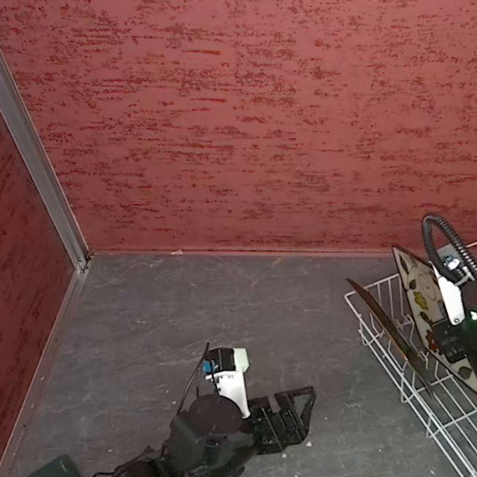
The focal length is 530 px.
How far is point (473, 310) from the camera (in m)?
0.508
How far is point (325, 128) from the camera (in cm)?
101.9
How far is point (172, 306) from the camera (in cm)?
114.9
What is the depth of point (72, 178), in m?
1.123
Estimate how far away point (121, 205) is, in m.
1.179
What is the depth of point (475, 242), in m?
1.115
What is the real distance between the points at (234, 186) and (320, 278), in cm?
28.3
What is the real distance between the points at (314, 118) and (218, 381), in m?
0.571
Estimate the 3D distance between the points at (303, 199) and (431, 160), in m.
0.282
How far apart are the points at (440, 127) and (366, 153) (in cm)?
15.1
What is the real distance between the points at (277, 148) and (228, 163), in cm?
10.9
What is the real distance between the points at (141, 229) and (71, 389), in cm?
40.7
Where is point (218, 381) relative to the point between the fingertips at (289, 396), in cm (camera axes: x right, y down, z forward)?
-8.7, -3.4, -8.5
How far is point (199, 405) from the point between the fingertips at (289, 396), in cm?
21.0
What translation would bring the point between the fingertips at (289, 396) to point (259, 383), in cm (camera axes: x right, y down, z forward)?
-6.9, 2.1, 27.1
